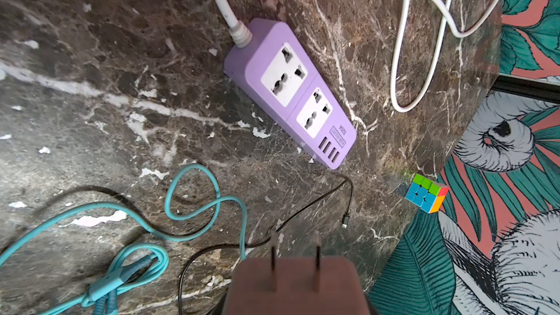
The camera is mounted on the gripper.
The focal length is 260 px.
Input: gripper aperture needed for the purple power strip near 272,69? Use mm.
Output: Roughly 53 mm.
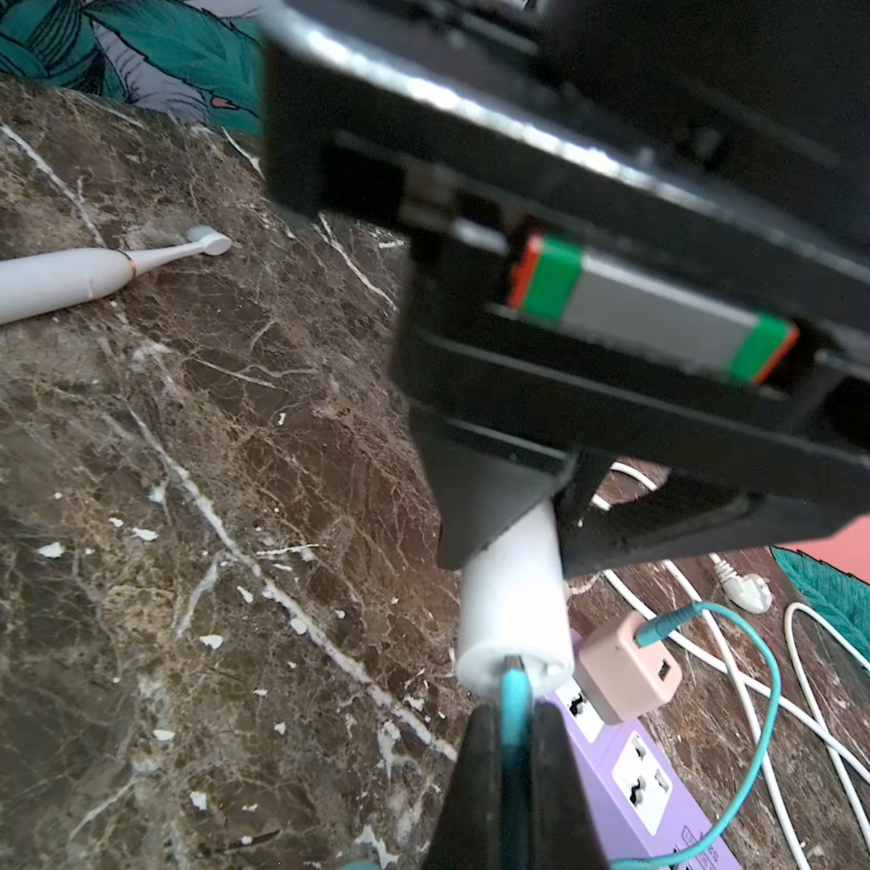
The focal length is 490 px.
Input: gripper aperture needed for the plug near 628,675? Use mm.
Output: Roughly 50 mm.
